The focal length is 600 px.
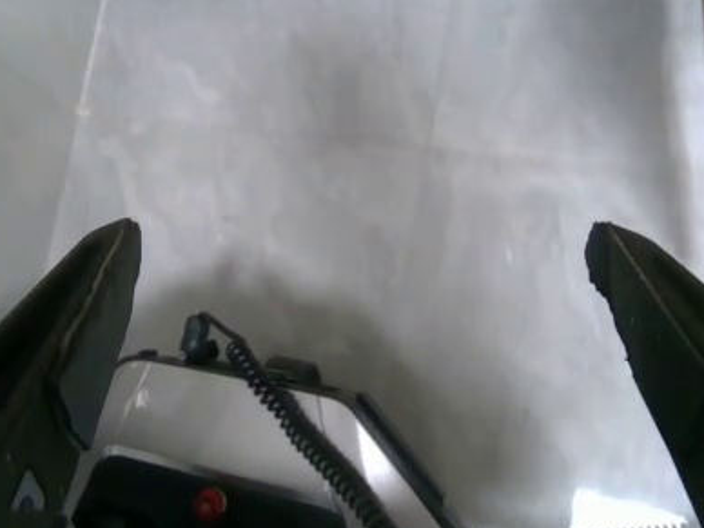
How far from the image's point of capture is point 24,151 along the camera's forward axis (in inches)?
33.04

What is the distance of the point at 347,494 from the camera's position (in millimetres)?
521

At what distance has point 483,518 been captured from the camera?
739 millimetres

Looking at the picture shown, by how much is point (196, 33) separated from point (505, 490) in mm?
774

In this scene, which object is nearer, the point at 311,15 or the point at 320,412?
the point at 320,412

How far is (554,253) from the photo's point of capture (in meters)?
0.747

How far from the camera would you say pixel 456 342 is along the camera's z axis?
2.510ft

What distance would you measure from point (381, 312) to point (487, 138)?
264 mm

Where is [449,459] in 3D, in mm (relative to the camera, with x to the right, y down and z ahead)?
(120, 243, 753)

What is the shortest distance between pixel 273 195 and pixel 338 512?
1.504 ft

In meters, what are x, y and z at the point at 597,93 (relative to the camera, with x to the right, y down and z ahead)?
(0.305, -0.213, 0.752)

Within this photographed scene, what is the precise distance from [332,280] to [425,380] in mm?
178

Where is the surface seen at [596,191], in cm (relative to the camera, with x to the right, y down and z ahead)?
(29.7, -8.9, 74.2)

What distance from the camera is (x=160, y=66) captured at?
909 millimetres

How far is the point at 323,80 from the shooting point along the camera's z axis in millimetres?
843

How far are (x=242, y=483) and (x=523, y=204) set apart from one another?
471 mm

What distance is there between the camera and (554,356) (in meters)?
0.735

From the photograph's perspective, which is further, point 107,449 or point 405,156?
point 405,156

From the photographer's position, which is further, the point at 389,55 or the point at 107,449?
the point at 389,55

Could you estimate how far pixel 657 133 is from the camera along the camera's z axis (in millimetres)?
731

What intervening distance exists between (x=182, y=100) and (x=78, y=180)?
0.696 ft
